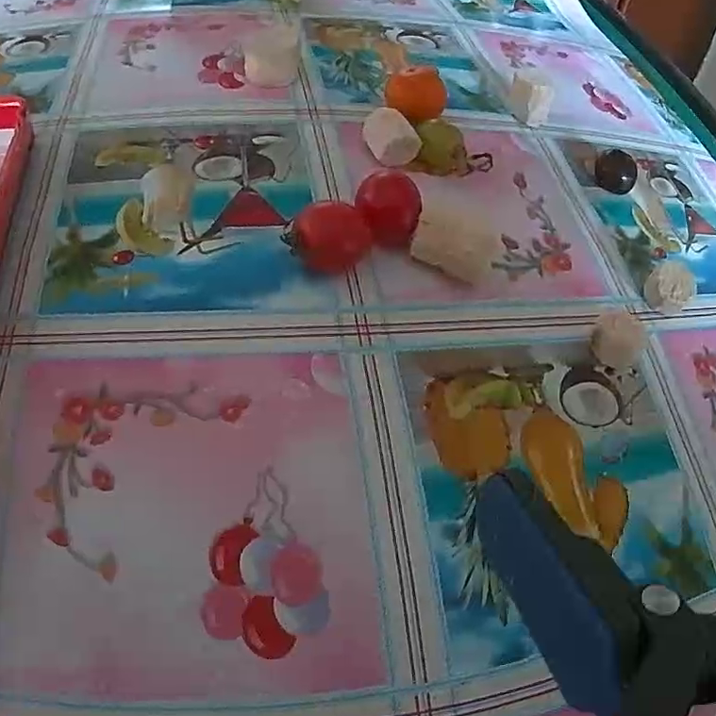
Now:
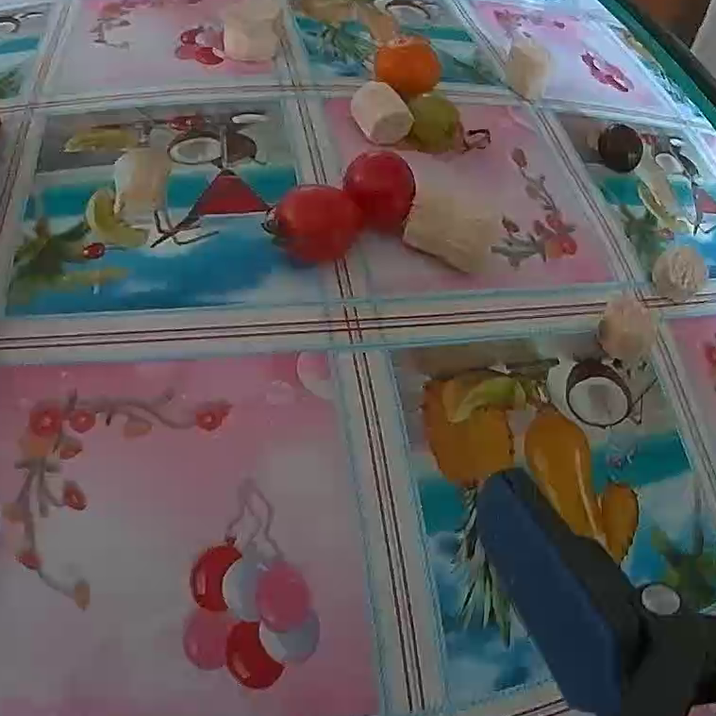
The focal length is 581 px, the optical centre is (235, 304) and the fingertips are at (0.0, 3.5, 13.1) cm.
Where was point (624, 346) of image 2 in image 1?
[615, 355]
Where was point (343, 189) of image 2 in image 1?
[355, 205]
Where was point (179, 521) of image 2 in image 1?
[201, 503]
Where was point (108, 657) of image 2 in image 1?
[131, 628]
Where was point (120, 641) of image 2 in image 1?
[143, 613]
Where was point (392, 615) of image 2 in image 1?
[397, 593]
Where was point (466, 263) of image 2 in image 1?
[468, 276]
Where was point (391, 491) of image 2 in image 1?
[396, 479]
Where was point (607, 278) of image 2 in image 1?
[600, 293]
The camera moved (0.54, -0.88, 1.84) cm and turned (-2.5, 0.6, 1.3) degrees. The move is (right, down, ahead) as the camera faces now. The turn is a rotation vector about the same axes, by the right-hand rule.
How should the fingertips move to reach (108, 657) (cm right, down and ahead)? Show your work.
Match in image 1: (131, 628)
Lens distortion: too large to triangulate
Estimated depth ≈ 14.3 cm
Right of the camera ≈ -3.7 cm
Down from the camera ≈ 10.2 cm
From the fingertips = (right, down, depth) - fingertips = (-3.7, 10.2, 14.3) - (0.0, 3.5, 13.1) = (-3.7, 6.7, 1.2) cm
If I closed now, would that point be between the fingertips? no
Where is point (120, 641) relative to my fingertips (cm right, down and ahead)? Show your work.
Match in image 1: (143, 613)
Lens distortion: too large to triangulate
Estimated depth ≈ 14.6 cm
Right of the camera ≈ -3.4 cm
Down from the camera ≈ 9.8 cm
From the fingertips = (right, down, depth) - fingertips = (-3.4, 9.8, 14.6) - (0.0, 3.5, 13.1) = (-3.4, 6.3, 1.5) cm
If I closed now, would that point be between the fingertips? no
